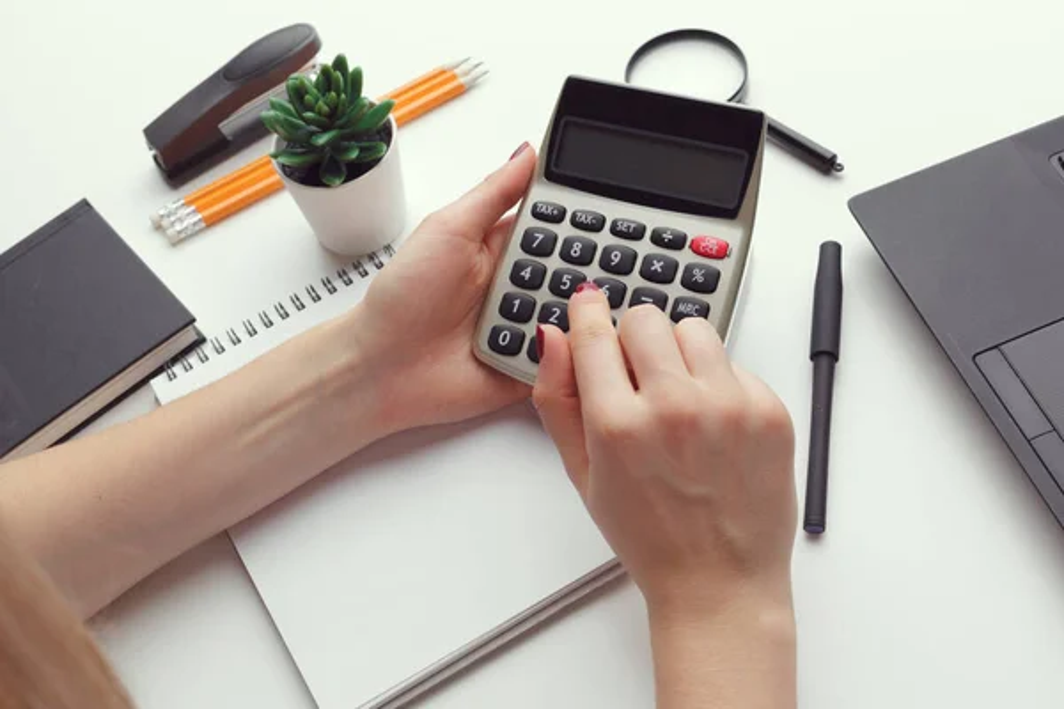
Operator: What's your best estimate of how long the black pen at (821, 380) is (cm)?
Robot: My estimate is 13.1cm.
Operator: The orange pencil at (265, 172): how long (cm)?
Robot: 18.1cm end to end.
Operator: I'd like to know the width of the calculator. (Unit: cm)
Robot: 12.5cm wide.
